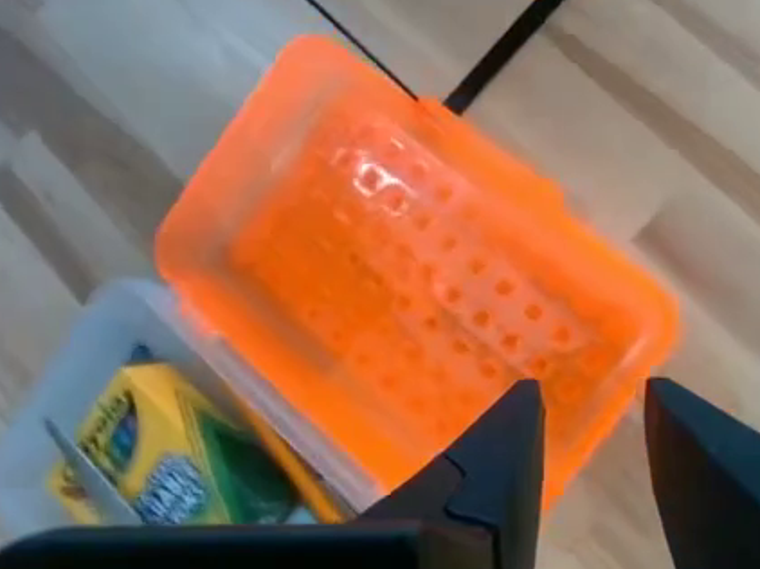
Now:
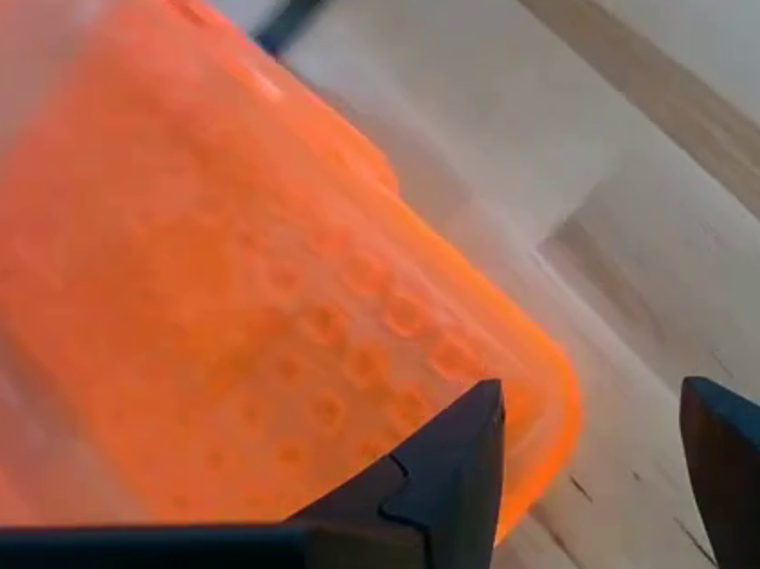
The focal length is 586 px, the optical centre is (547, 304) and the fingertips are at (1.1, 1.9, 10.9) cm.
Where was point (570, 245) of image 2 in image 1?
[651, 241]
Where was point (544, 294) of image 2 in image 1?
[639, 269]
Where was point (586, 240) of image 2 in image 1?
[661, 239]
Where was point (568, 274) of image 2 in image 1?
[653, 257]
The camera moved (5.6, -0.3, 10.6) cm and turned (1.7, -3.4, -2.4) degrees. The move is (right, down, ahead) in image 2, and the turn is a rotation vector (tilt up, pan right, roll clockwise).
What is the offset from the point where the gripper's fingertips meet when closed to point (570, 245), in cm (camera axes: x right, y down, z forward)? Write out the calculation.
Same point in image 1: (651, 241)
Lens distortion: small
With the camera's turn undone = (651, 241) rotated by (-1.7, 3.4, 2.4) degrees = (689, 263)
Disparity in x = 689 − 570 = 119 px
Pixels from centre = 689 − 547 = 142 px
Depth = (focal length × move right − pixels from centre × move ahead) ÷ disparity = (586 × 5.6 − 142 × 10.6) ÷ 119 = (3281.6 − 1505.2) ÷ 119 = 1776.4 ÷ 119 = 14.9 cm
Right of the camera = (x − centre x) × depth ÷ focal length = (570 − 547) × 14.9 ÷ 586 = 0.6 cm
Down from the camera = (y − centre y) × depth ÷ focal length = (245 − 304) × 14.9 ÷ 586 = -1.5 cm
Offset = (right, down, depth) − fingertips = (0.6, -1.5, 14.9) − (1.1, 1.9, 10.9) = (-0.5, -3.4, 4.0) cm
Is that point where the fingertips would close? no
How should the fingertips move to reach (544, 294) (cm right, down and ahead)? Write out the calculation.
Same point in image 1: (639, 269)
Lens distortion: small
With the camera's turn undone = (639, 269) rotated by (-1.7, 3.4, 2.4) degrees = (676, 291)
Disparity in x = 676 − 544 = 132 px
Pixels from centre = 676 − 547 = 129 px
Depth = (focal length × move right − pixels from centre × move ahead) ÷ disparity = (586 × 5.6 − 129 × 10.6) ÷ 132 = (3281.6 − 1367.4) ÷ 132 = 1914.2 ÷ 132 = 14.5 cm
Right of the camera = (x − centre x) × depth ÷ focal length = (544 − 547) × 14.5 ÷ 586 = -0.1 cm
Down from the camera = (y − centre y) × depth ÷ focal length = (294 − 304) × 14.5 ÷ 586 = -0.2 cm
Offset = (right, down, depth) − fingertips = (-0.1, -0.2, 14.5) − (1.1, 1.9, 10.9) = (-1.2, -2.1, 3.6) cm
Is that point where the fingertips would close? no
